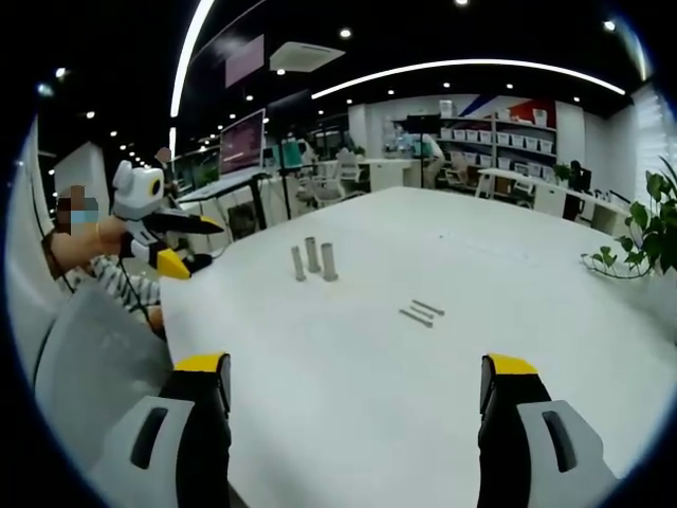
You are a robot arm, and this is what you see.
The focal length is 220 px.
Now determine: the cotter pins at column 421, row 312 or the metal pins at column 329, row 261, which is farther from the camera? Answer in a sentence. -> The metal pins sit farther back.
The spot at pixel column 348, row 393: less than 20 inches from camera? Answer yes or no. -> yes
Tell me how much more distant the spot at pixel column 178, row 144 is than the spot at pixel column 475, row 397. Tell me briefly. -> Around 140.9 inches, I think.
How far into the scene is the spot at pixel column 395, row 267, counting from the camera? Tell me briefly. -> About 16.3 inches from the camera.
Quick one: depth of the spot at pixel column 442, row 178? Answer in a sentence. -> It's roughly 162.5 inches from the lens.
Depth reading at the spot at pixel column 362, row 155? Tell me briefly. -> Somewhere near 165.0 inches.
